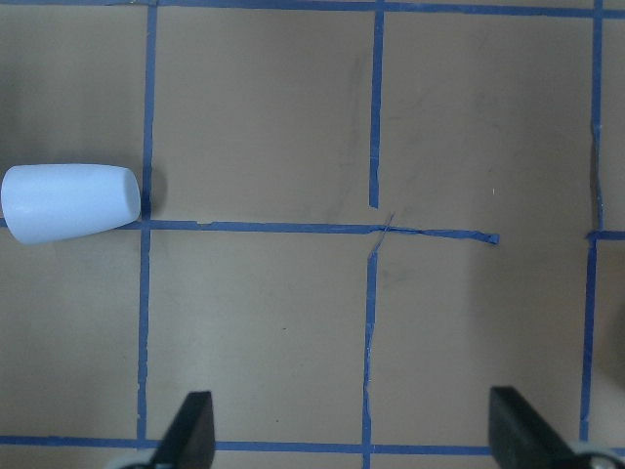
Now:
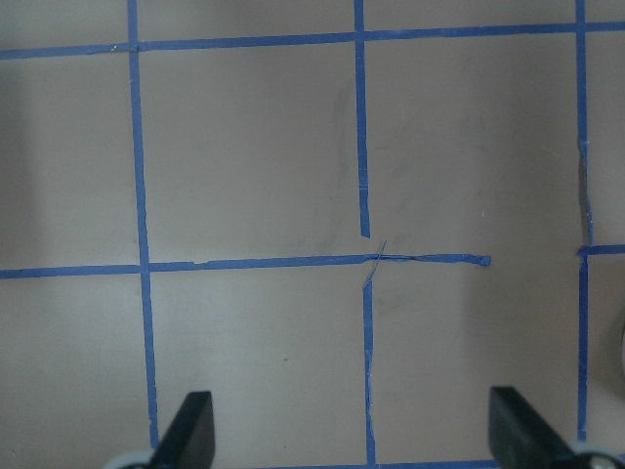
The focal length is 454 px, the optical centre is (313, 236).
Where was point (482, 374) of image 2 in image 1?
[485, 356]
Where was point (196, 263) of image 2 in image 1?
[199, 223]
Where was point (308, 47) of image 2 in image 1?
[327, 13]
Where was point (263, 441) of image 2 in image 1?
[254, 413]
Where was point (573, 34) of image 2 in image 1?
[590, 19]
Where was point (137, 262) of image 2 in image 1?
[138, 218]
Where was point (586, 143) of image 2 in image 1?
[599, 127]
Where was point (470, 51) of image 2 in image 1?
[488, 28]
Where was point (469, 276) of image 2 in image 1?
[476, 253]
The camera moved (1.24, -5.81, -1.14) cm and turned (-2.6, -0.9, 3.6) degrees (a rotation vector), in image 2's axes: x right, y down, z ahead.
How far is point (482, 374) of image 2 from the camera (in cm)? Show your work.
Match in image 1: (485, 356)
Lens distortion: small
With the camera's turn undone = (485, 356) rotated by (2.6, 0.9, -3.6) degrees = (498, 324)
Shift in y = 324 - 374 = -50 px
Pixels from centre = 324 - 236 = 88 px
Depth = (focal length * move down - pixels from centre * move ahead) / shift = (454 * (-5.81) - 88 * (-1.14)) / (-50) = (-2637.74 - (-100.32)) / (-50) = -2537.42 / (-50) = 50.7 cm
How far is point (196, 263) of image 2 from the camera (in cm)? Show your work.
Match in image 1: (199, 223)
Lens distortion: small
With the camera's turn undone = (199, 223) rotated by (2.6, 0.9, -3.6) degrees = (205, 209)
Shift in y = 209 - 263 = -54 px
Pixels from centre = 209 - 236 = -27 px
Depth = (focal length * move down - pixels from centre * move ahead) / shift = (454 * (-5.81) - (-27) * (-1.14)) / (-54) = (-2637.74 - 30.78) / (-54) = -2668.52 / (-54) = 49.4 cm
